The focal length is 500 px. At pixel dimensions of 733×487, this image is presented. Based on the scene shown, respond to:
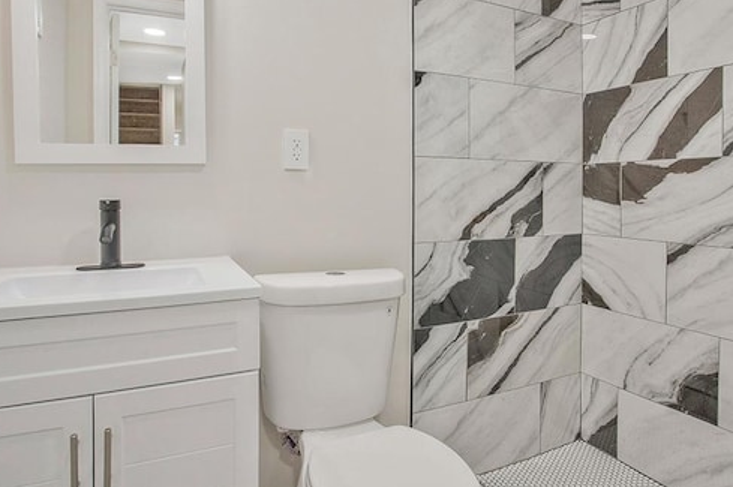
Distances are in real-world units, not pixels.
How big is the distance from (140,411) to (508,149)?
1.56 metres

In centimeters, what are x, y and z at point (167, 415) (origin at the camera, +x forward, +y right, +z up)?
(117, -43, -38)

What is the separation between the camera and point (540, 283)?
2109 millimetres

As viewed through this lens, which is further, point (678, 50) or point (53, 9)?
point (678, 50)

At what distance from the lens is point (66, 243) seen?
1477mm

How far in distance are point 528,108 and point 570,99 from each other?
26cm

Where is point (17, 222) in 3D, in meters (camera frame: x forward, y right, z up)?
(1.44, -0.93, 0.06)

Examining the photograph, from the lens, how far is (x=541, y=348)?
2135mm

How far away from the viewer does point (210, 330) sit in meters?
1.19

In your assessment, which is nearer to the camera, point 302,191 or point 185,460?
point 185,460

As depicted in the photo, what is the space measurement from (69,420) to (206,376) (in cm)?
26

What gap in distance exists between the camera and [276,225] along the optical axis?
168 centimetres

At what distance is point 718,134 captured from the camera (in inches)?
63.6

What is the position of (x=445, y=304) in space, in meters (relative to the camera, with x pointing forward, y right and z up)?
(1.93, 0.31, -0.24)

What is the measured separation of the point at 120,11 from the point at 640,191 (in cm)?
192

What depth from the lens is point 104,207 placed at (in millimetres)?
1431

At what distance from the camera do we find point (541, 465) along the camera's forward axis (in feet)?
6.87

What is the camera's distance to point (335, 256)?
1.76 meters

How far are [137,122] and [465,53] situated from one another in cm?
118

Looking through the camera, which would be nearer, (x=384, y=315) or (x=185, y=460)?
(x=185, y=460)

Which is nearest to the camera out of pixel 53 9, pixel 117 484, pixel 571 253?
pixel 117 484

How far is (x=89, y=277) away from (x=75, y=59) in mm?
615

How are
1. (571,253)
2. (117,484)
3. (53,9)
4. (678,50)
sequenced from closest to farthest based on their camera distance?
(117,484)
(53,9)
(678,50)
(571,253)
